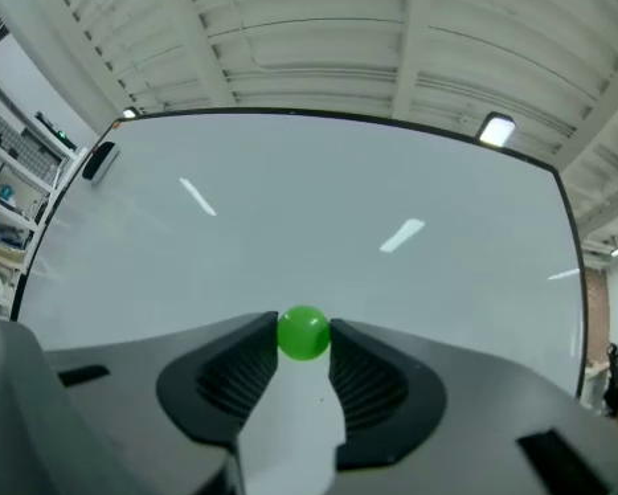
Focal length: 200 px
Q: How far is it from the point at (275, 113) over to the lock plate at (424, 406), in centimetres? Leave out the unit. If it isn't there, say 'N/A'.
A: N/A
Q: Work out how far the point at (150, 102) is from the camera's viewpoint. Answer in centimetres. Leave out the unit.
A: 161.5
